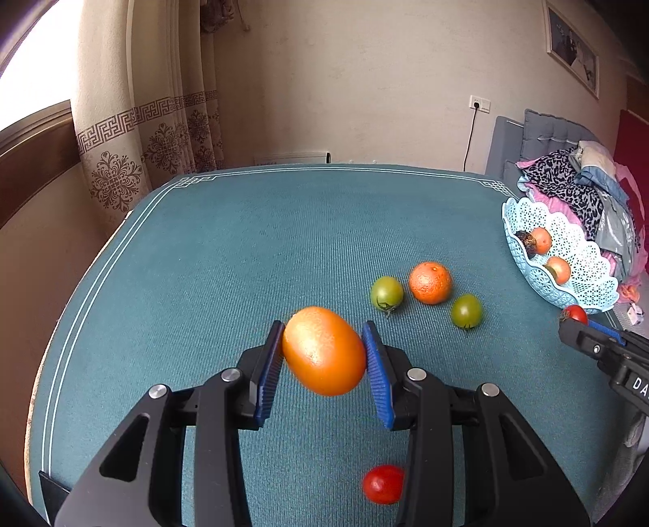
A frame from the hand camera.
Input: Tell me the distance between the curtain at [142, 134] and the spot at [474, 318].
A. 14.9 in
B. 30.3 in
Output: B.
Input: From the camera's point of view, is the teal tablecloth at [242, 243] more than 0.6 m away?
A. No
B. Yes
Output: A.
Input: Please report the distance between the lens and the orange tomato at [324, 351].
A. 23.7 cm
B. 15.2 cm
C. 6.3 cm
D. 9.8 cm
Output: D.
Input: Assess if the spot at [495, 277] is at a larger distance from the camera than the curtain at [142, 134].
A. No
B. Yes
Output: A.
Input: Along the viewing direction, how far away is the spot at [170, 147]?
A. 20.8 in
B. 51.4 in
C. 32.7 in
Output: A.
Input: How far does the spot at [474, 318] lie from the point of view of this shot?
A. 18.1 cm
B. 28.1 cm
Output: A.
